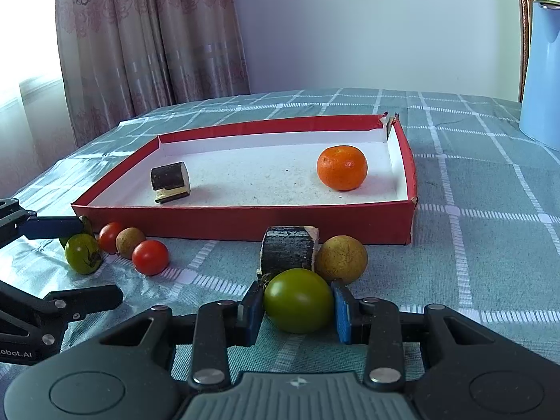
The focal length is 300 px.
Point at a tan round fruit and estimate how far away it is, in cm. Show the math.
Position in the image: (342, 258)
Opposite edges: (315, 256), (368, 261)
Apparent span = sqrt((368 - 315)^2 + (261 - 256)^2) = 53 px
True span ≈ 3.1 cm
Depth = focal length * true span / apparent span = 300 * 3.1 / 53 = 17.5 cm
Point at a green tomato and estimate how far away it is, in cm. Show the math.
Position in the image: (299, 300)
Opposite edges: (299, 268), (299, 334)
Apparent span = 334 - 268 = 66 px
True span ≈ 2.9 cm
Depth = focal length * true span / apparent span = 300 * 2.9 / 66 = 13.2 cm
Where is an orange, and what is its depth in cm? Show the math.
Position in the image: (342, 168)
Opposite edges: (316, 168), (367, 168)
Apparent span = 367 - 316 = 51 px
True span ≈ 4.5 cm
Depth = focal length * true span / apparent span = 300 * 4.5 / 51 = 26.5 cm
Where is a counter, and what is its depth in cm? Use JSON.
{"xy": [501, 230], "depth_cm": 19.3}
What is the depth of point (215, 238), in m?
0.224
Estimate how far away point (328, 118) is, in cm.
34.3
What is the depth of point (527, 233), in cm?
18.5
